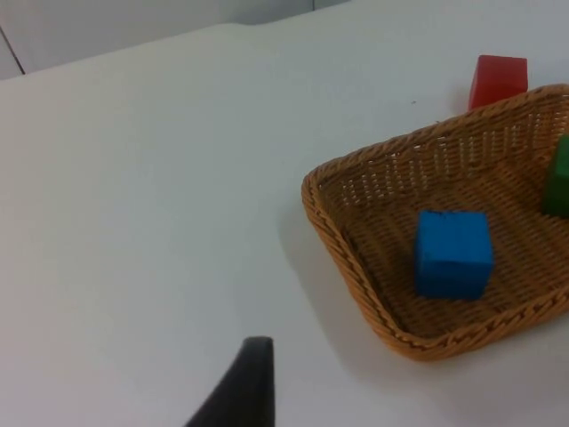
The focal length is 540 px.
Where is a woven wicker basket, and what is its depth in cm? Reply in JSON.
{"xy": [329, 214], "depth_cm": 44.4}
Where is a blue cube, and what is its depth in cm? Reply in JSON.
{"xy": [453, 253], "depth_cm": 40.3}
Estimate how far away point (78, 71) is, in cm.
69.7
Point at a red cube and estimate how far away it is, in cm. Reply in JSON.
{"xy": [498, 80], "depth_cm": 54.6}
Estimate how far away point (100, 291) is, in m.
0.476
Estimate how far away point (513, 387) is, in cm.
39.6
